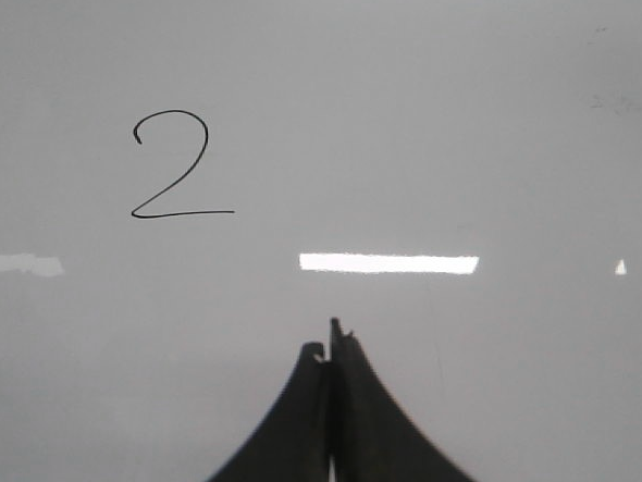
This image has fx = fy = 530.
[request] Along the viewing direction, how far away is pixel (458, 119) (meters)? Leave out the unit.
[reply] 0.377
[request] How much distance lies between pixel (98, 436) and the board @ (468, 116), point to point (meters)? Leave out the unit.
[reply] 0.334
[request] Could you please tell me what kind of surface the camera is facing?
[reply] A glossy whiteboard-like surface
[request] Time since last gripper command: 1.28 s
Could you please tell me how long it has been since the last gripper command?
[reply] 1.28 s
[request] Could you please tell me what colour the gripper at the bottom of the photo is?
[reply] The gripper is black.
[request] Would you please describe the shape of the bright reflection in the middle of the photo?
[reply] It is a long, thin horizontal strip.
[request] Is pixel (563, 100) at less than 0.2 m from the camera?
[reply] no
